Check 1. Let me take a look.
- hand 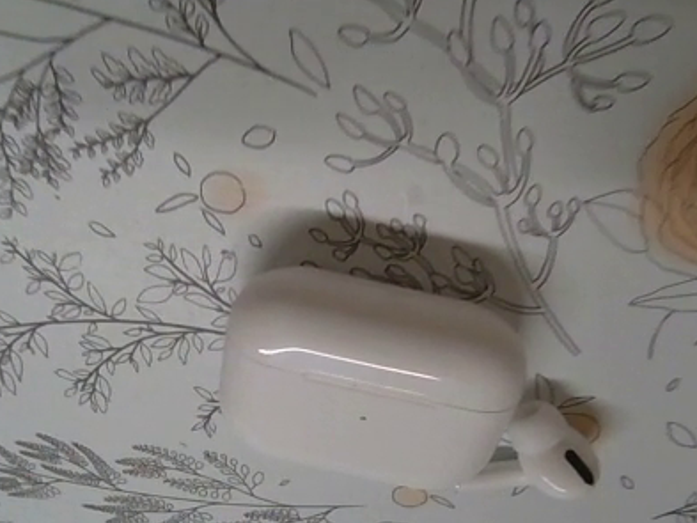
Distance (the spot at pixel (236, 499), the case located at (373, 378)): 7.2 centimetres
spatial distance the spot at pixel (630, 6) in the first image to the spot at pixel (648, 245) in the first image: 4.4 centimetres
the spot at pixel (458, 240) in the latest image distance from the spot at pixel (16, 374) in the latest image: 10.9 centimetres
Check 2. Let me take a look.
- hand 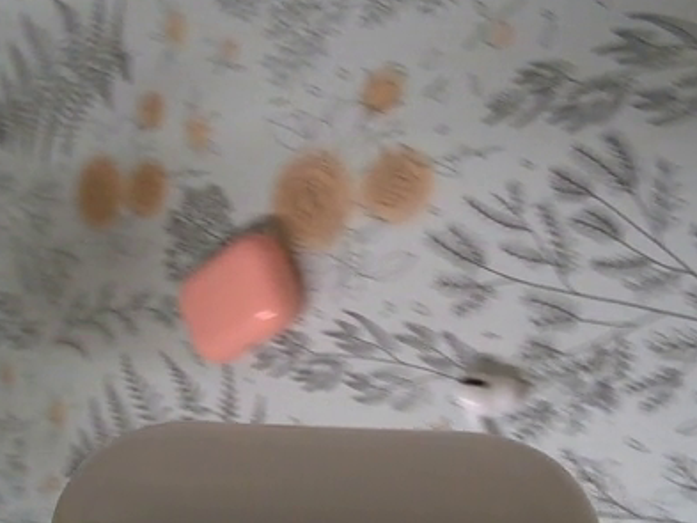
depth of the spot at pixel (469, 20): 25.9 centimetres
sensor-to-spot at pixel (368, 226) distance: 27.8 centimetres
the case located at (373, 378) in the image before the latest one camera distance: 12.7 centimetres
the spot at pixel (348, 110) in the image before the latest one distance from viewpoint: 12.7 centimetres
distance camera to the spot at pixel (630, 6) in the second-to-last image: 11.7 centimetres
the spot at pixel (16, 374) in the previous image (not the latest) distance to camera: 16.2 centimetres
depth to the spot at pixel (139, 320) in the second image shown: 35.2 centimetres
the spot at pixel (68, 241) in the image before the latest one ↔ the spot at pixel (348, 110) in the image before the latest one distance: 6.6 centimetres
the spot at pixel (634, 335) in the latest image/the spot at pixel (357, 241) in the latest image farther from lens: the spot at pixel (357, 241) in the latest image
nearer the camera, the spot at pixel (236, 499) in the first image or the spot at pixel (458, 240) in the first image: the spot at pixel (458, 240) in the first image
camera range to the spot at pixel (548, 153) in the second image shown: 24.0 centimetres
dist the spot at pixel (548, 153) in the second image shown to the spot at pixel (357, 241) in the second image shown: 8.1 centimetres
